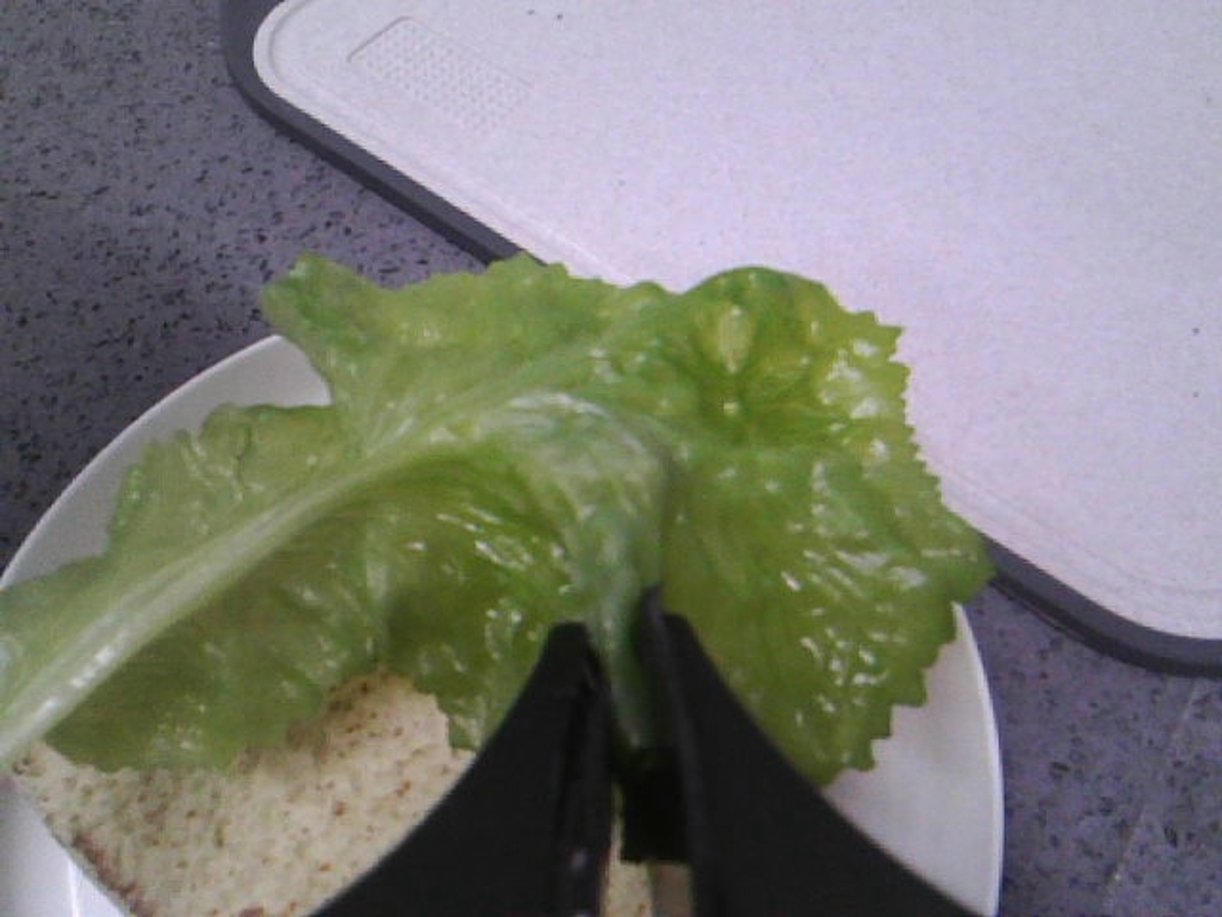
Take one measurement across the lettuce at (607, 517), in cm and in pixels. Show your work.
Physical span ≈ 13.0 cm
Edges: (117, 508), (964, 524)
Apparent span = √((964 − 117)² + (524 − 508)²) = 847 px
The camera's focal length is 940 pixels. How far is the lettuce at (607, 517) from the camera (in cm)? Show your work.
Distance = focal length × physical span ÷ apparent span = 940 × 13.0 ÷ 847 = 14.4 cm
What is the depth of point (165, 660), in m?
0.140
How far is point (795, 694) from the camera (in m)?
0.138
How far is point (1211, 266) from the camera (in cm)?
24.1
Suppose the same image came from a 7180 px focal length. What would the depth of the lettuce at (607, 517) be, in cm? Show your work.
Distance = focal length × physical span ÷ apparent span = 7180 × 13.0 ÷ 847 = 110.2 cm
